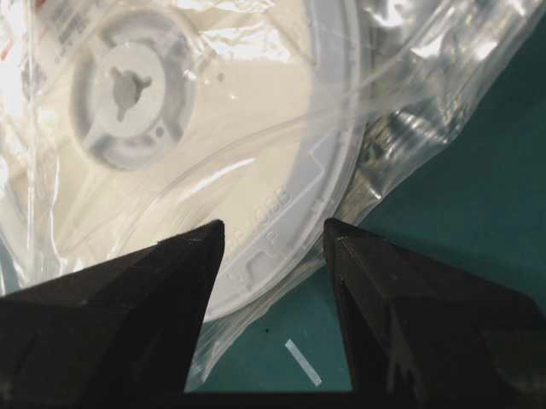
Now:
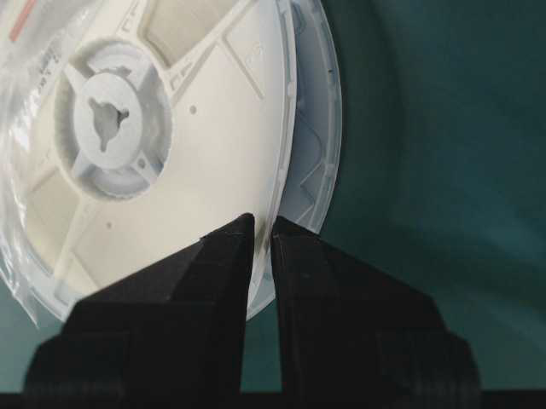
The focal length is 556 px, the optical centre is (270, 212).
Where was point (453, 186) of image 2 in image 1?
out of view
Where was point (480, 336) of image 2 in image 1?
out of view
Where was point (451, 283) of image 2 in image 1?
out of view
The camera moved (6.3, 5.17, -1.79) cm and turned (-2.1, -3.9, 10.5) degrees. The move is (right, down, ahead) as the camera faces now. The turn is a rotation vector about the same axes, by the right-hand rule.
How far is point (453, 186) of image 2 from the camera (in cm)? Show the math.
In image 1: out of view, so can't triangulate
Depth by eye ≈ 15.0 cm
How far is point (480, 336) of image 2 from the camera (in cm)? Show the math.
In image 1: out of view, so can't triangulate
Depth by eye ≈ 15.1 cm
